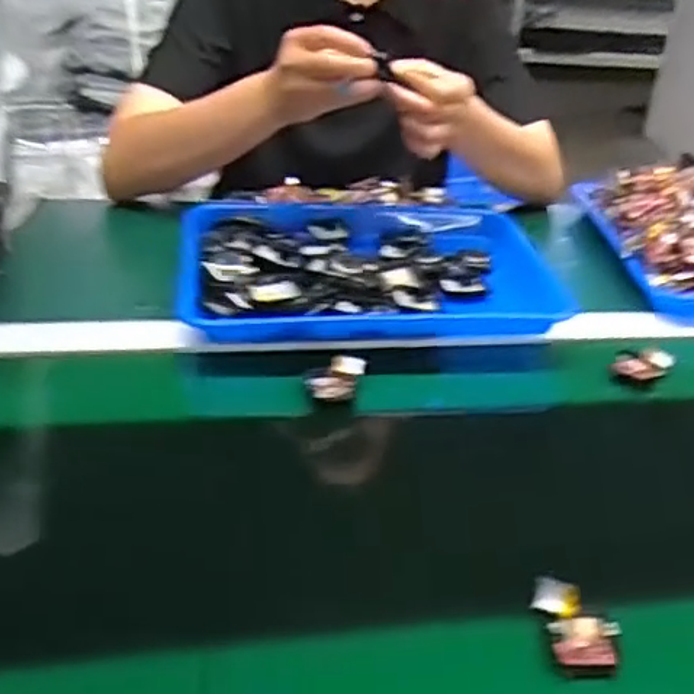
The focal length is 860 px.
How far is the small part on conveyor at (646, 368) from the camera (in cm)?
74.0
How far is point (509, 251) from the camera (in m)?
0.797
